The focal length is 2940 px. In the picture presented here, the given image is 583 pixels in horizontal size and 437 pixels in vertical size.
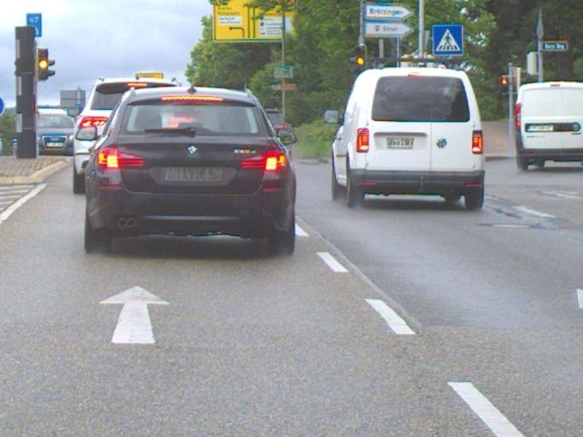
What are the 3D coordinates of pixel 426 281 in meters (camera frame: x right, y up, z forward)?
(1.06, -0.49, 23.16)

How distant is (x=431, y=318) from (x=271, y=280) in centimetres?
354

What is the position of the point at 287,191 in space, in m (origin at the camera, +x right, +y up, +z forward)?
(-0.04, 0.23, 24.56)

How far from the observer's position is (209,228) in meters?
24.5

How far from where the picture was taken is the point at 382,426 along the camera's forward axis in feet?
43.8

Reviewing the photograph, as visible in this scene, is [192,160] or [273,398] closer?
[273,398]

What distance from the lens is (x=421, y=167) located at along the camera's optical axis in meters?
36.5

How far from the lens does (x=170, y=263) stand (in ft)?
82.2

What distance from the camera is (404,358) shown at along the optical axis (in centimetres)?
1636

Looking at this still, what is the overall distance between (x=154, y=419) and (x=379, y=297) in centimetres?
817

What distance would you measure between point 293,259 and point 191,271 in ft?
7.25

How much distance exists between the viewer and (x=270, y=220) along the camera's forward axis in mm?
24441

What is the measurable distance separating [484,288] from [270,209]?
2788mm

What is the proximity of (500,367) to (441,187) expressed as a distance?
67.8 ft

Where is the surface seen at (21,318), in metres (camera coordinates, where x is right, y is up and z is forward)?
(-1.72, -0.64, 18.74)

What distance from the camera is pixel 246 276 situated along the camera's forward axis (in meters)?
23.5

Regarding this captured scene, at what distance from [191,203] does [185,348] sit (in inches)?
303

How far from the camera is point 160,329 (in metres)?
18.2

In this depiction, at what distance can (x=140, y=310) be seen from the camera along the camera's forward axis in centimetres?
1969
